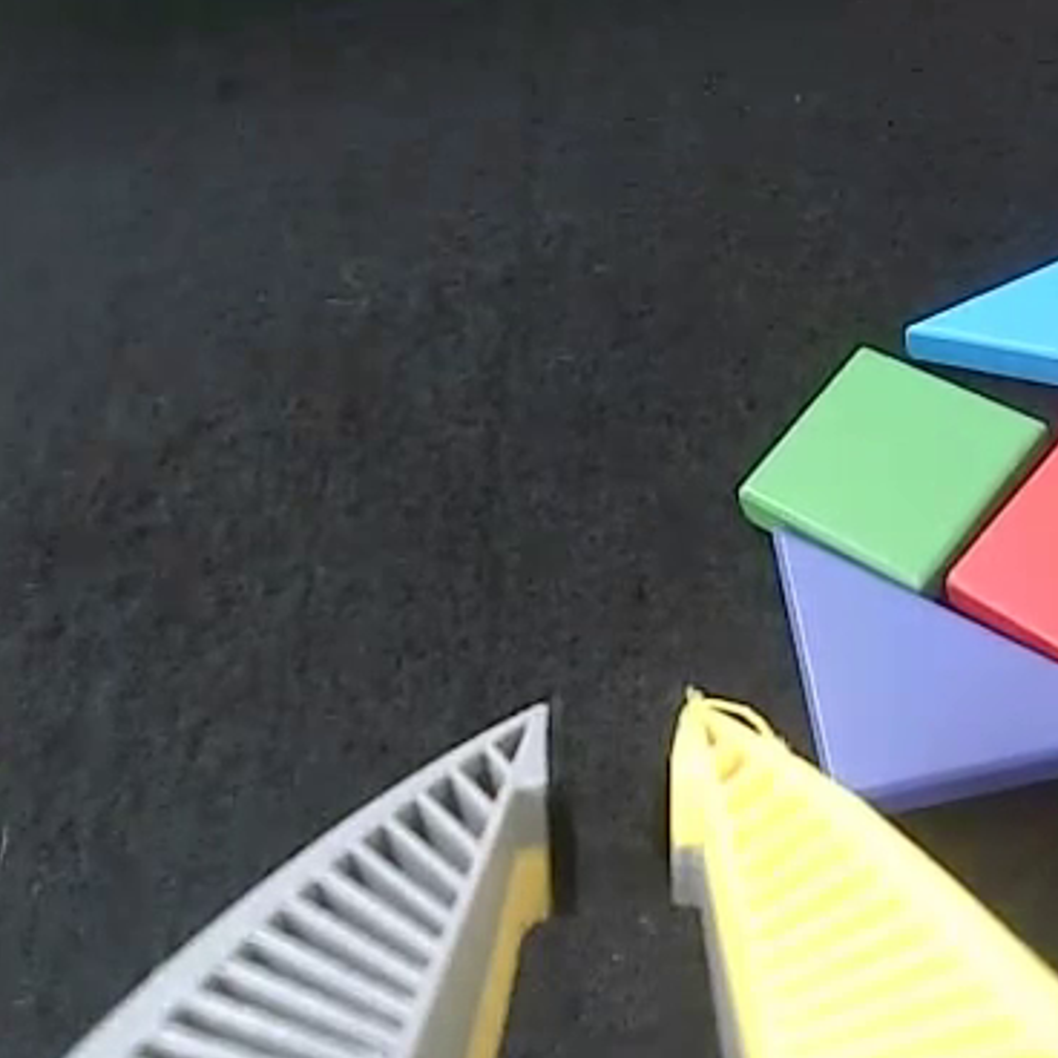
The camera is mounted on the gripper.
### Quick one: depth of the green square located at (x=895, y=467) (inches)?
I'd say 8.0 in.

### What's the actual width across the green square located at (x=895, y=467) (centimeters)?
About 3.3 cm.

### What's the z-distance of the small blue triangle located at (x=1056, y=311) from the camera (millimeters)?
Maybe 216 mm.

